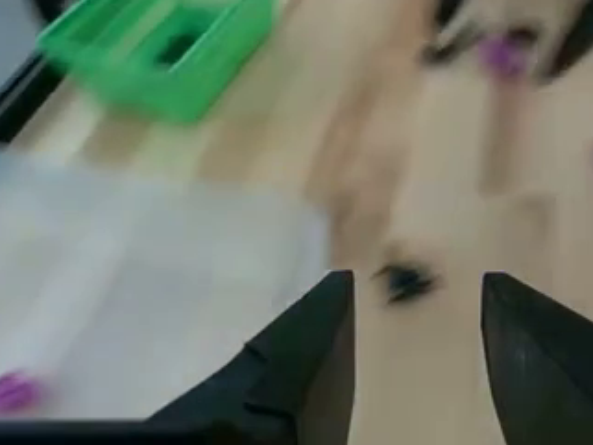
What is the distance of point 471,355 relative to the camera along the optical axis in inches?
11.04

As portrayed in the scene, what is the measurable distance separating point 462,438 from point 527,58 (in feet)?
0.90

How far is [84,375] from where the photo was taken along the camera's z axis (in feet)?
1.01

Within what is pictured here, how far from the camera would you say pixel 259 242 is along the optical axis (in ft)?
1.01

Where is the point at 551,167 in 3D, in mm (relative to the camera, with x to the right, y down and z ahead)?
(153, -33, 343)

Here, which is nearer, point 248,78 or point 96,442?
point 96,442

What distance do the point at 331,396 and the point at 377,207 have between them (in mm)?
273

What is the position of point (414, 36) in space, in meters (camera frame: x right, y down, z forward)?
(0.090, -0.142, 0.441)

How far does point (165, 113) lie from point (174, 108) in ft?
0.04

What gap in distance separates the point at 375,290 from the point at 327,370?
24.2cm

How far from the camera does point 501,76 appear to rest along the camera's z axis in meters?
0.40

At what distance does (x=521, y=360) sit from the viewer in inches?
3.26

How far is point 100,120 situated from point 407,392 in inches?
11.23

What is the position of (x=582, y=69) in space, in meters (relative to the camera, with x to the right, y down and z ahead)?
(0.199, -0.106, 0.391)

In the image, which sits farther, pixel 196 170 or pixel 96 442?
pixel 196 170

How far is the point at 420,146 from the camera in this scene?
369 millimetres

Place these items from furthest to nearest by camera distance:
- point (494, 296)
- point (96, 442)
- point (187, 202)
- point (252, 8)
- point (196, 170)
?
point (252, 8) > point (196, 170) > point (187, 202) > point (494, 296) > point (96, 442)

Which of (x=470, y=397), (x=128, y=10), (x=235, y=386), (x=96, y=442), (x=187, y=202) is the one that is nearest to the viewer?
(x=96, y=442)

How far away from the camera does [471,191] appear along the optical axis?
341mm

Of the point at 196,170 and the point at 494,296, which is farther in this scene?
the point at 196,170

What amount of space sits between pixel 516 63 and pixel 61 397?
13.41 inches

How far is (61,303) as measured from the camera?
33.7cm

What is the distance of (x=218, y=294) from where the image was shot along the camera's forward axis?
325 mm
